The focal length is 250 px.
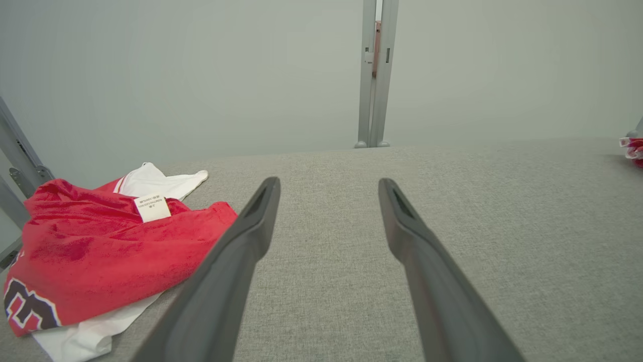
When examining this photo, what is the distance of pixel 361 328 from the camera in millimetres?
182

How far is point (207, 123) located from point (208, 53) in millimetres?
190

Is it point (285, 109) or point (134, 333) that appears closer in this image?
point (134, 333)

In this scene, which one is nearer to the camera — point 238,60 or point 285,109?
point 238,60

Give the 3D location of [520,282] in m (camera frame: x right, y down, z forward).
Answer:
(0.171, 0.094, 0.204)

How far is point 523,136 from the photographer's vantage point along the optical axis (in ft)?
2.53

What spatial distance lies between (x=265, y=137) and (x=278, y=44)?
0.26 meters

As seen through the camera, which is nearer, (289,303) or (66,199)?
(289,303)

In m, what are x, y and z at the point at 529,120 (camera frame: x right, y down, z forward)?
(0.651, -0.162, 0.746)

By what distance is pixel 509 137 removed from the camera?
773mm

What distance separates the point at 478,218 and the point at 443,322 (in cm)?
25.8

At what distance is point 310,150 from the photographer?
76.5 cm

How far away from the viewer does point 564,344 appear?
6.48 inches

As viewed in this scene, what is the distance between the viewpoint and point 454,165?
371mm

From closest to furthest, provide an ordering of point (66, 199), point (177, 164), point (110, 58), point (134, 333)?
point (134, 333) → point (66, 199) → point (177, 164) → point (110, 58)

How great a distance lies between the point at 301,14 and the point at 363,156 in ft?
1.32

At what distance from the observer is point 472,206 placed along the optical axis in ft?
0.93

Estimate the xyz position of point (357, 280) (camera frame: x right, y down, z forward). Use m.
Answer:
(0.032, 0.094, 0.212)

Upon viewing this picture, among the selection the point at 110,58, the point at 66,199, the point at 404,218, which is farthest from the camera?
the point at 110,58

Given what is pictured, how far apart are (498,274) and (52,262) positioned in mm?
369

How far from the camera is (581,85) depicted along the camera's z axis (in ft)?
2.29

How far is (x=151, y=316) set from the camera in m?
0.20

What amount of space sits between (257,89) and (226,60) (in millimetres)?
102
